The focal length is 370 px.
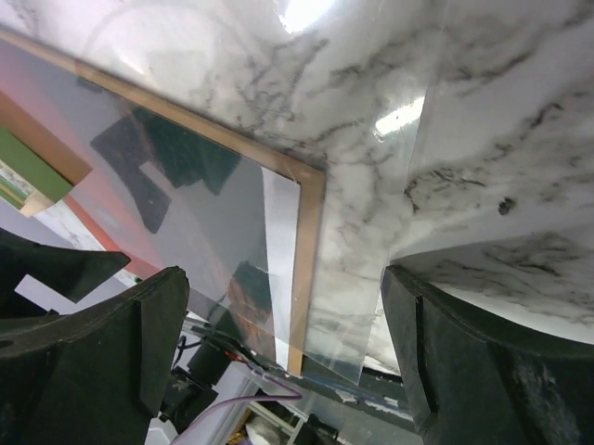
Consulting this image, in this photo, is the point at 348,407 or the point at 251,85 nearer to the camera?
the point at 251,85

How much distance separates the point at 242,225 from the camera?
0.620 ft

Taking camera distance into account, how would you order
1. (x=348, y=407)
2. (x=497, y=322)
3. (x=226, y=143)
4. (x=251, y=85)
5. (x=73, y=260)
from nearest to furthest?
(x=497, y=322), (x=251, y=85), (x=226, y=143), (x=73, y=260), (x=348, y=407)

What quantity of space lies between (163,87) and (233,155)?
0.035 metres

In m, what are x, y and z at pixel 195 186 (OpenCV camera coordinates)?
(-0.052, -0.019, 0.183)

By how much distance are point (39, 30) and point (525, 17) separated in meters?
0.177

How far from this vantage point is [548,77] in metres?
0.067

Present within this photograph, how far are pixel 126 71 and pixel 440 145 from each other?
0.393 feet

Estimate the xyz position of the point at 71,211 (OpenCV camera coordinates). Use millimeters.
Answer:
(-282, -16, 446)

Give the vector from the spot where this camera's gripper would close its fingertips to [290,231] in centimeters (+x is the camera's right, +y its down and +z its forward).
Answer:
(0.2, -1.7, 1.8)

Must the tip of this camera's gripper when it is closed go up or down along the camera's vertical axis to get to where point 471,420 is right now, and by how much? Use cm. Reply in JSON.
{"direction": "down", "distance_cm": 2.0}

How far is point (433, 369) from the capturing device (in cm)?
9.3

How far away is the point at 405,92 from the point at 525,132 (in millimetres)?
27

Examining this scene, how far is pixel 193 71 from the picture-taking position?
11.9 cm

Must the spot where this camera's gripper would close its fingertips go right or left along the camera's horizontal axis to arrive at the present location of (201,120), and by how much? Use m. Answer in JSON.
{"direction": "left", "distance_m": 0.030}

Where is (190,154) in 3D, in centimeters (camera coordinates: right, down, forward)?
(-4.7, -3.1, 15.8)

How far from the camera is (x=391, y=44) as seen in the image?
7.8 cm

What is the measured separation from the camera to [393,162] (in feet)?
0.341

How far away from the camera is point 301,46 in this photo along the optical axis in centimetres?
9.0

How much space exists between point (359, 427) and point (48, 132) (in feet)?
1.830

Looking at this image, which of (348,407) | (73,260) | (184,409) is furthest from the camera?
(184,409)

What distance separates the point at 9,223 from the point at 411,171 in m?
0.871

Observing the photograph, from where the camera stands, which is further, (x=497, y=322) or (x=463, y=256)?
(x=463, y=256)

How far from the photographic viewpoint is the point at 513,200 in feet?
0.303

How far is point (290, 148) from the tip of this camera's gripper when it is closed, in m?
0.052

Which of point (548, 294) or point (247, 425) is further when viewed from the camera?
point (247, 425)

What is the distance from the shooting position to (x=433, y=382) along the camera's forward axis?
0.306 feet
